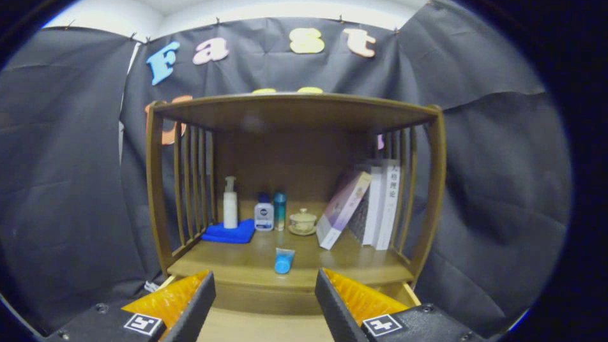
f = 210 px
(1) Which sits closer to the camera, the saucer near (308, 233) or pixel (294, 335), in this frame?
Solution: pixel (294, 335)
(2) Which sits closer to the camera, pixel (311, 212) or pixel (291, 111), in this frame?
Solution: pixel (291, 111)
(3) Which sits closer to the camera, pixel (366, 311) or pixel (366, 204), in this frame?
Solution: pixel (366, 311)
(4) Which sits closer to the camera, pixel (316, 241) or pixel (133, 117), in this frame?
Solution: pixel (316, 241)
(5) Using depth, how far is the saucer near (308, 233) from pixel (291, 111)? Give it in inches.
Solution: 15.5 in
